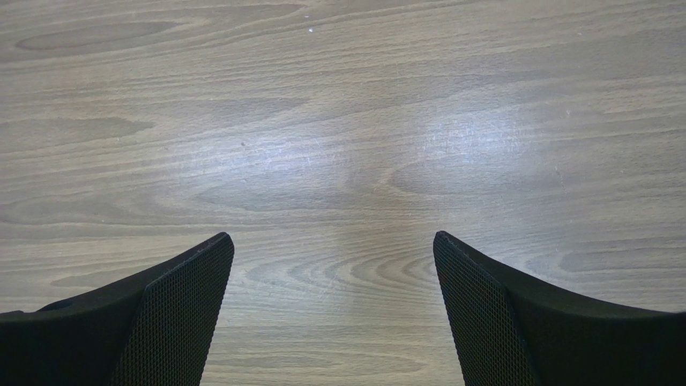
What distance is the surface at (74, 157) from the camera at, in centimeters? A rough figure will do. Maybe 31 centimeters.
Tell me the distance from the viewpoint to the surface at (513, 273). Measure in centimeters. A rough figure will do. Looks like 10 centimeters.
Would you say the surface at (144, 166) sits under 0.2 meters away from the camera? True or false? False.
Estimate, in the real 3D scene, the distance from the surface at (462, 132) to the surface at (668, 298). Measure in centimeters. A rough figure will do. Straight line: 18 centimeters.
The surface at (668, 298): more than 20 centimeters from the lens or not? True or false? True.
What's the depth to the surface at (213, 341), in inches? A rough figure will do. Estimated at 12 inches.
